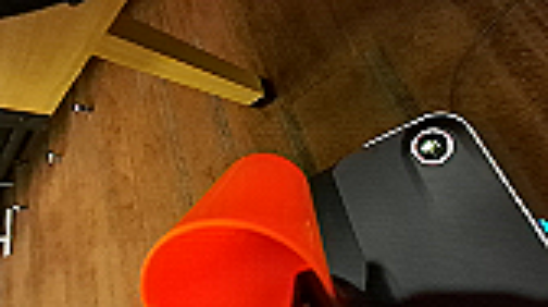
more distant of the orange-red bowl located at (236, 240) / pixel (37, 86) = Pixel (37, 86).
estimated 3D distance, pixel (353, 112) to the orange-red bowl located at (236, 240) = 72.4 cm.
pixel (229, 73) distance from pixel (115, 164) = 124.4 cm.
